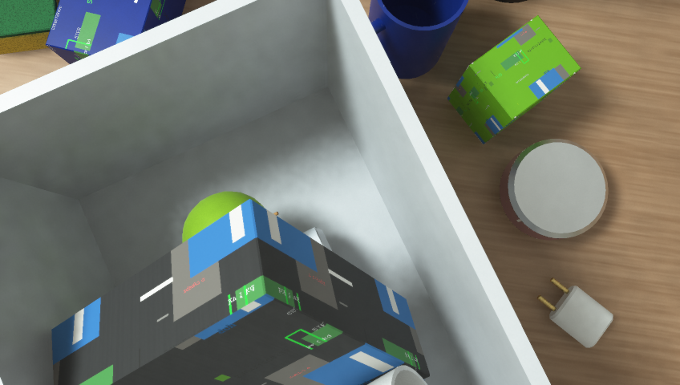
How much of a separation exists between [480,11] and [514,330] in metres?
0.350

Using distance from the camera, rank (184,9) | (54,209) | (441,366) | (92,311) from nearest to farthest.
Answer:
(92,311) < (54,209) < (441,366) < (184,9)

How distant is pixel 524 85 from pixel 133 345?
329mm

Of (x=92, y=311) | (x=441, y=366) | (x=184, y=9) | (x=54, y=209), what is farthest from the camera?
(x=184, y=9)

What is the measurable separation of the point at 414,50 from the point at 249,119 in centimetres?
15.7

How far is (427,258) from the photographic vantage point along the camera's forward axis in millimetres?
455

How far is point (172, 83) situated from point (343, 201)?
7.94 inches

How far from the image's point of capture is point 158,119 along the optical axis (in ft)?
1.458

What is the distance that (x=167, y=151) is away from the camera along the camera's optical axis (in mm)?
527

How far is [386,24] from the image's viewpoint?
464mm

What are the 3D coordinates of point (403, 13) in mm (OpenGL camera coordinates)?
(59, 165, -566)

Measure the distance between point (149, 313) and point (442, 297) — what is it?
22.5 cm

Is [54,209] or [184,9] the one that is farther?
[184,9]

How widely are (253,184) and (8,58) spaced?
253 mm

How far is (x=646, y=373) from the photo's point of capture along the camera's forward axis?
0.532 m

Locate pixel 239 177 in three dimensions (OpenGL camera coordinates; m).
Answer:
(-0.089, 0.013, -0.545)

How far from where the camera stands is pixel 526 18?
1.875 feet

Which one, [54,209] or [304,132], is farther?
[304,132]

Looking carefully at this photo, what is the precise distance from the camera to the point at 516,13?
0.572 meters

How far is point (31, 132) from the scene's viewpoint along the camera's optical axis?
37.0 centimetres

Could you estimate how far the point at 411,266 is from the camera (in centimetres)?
53.7

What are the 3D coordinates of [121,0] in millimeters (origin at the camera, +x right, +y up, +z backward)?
(-173, 152, -489)
